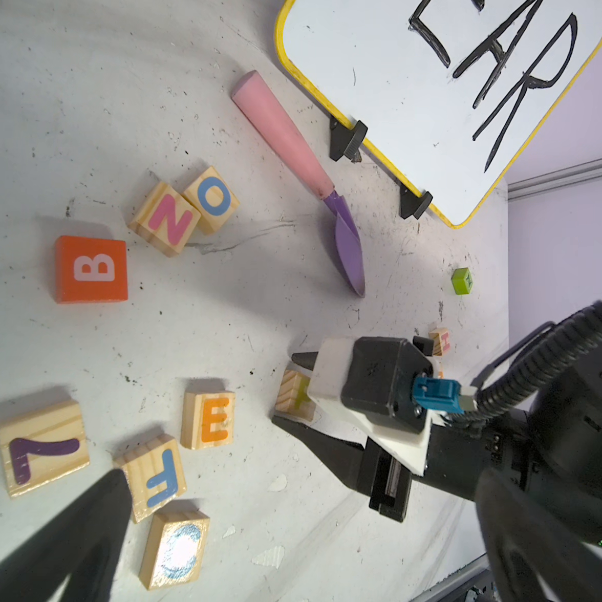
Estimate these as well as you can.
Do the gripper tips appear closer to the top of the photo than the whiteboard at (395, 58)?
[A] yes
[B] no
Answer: [B] no
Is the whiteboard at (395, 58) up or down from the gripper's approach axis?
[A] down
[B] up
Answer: [B] up
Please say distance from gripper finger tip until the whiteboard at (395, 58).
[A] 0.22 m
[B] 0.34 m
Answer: [B] 0.34 m
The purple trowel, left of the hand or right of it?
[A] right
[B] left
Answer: [B] left
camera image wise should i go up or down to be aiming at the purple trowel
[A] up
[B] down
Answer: [A] up
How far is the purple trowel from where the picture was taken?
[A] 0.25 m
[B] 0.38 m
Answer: [A] 0.25 m
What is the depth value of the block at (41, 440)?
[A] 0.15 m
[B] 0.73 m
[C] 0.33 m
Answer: [A] 0.15 m
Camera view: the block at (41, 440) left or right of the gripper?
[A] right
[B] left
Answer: [B] left
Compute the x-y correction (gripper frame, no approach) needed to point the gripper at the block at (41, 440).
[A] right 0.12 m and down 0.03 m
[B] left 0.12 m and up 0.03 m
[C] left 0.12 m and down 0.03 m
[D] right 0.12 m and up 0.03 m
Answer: [C] left 0.12 m and down 0.03 m
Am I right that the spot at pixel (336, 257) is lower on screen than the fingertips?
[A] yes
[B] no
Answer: [B] no
